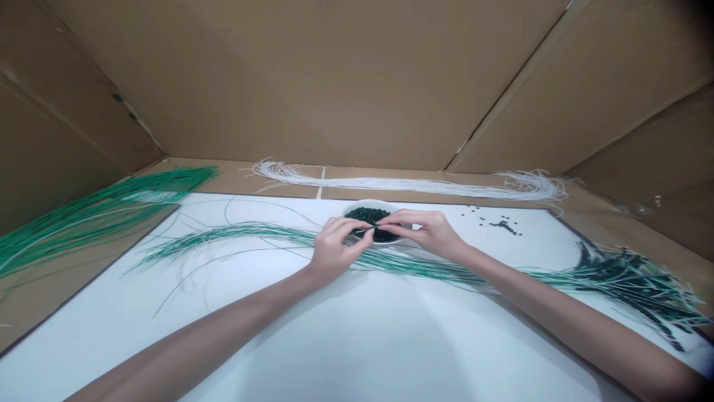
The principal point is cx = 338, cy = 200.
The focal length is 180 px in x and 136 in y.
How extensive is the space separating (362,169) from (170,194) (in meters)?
0.44

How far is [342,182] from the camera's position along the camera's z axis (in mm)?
420

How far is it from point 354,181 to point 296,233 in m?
0.21

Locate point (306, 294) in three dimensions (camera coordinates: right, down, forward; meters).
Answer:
(-0.038, 0.149, 0.211)

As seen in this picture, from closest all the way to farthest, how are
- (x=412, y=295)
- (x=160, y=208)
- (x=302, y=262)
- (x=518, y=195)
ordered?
1. (x=412, y=295)
2. (x=302, y=262)
3. (x=160, y=208)
4. (x=518, y=195)

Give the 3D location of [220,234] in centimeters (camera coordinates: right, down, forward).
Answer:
(-19.3, 7.4, 28.9)

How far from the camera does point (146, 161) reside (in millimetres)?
435

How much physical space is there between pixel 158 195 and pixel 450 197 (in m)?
0.60

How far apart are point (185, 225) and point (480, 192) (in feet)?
1.99

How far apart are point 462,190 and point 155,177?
68.3 centimetres

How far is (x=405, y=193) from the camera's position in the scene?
0.39 m

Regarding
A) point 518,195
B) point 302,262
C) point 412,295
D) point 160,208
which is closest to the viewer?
point 412,295

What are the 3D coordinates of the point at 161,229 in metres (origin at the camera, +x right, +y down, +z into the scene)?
(-0.296, 0.066, 0.296)

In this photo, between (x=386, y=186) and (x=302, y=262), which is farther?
(x=386, y=186)

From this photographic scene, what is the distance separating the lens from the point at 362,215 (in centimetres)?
31.2

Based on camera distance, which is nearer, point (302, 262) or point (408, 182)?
point (302, 262)

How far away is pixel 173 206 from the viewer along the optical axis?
1.101 ft

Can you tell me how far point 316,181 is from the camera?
41.7 centimetres

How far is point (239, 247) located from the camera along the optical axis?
11.02 inches

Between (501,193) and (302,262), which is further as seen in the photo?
(501,193)

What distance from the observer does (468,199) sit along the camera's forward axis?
15.48 inches

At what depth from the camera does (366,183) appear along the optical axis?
1.371 feet

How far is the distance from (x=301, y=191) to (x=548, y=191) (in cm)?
58.4
